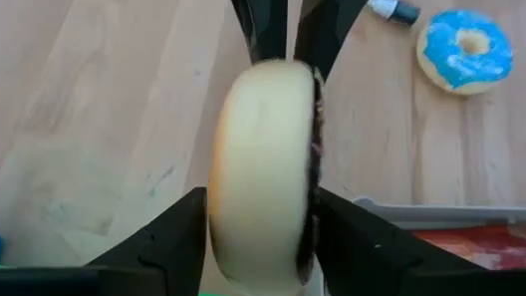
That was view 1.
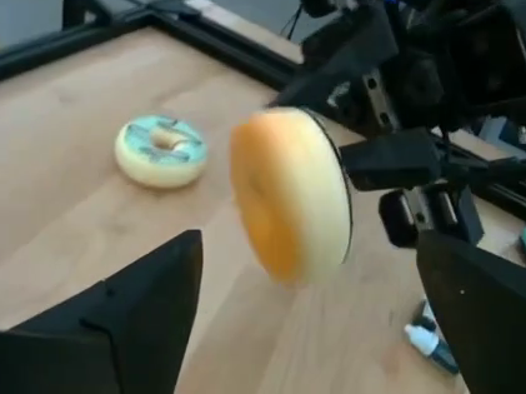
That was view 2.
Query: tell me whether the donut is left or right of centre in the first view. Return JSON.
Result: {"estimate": "right"}
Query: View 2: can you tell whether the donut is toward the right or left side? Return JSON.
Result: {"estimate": "left"}
